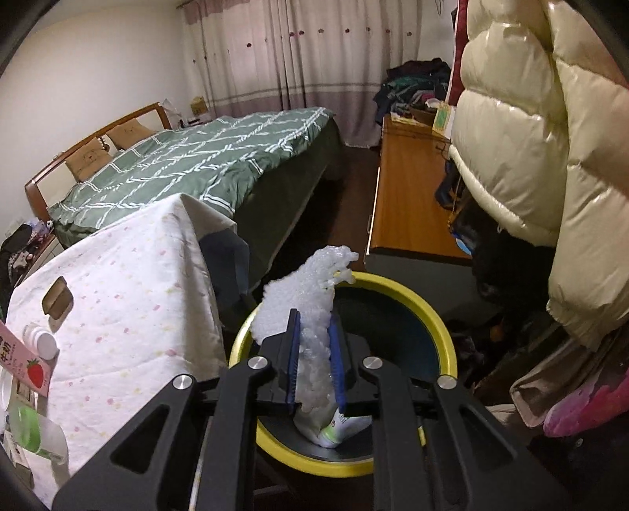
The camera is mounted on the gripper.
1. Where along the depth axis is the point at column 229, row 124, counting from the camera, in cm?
Looks like 180.9 centimetres.
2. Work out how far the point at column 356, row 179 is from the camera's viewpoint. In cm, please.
The point at column 356, row 179 sits about 209.2 centimetres away.
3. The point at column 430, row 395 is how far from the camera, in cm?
I'd estimate 6.4 centimetres.
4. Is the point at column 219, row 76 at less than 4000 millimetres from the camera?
yes
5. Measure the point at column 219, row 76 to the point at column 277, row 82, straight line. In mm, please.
roughly 851 millimetres
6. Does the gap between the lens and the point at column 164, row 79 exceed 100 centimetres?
yes
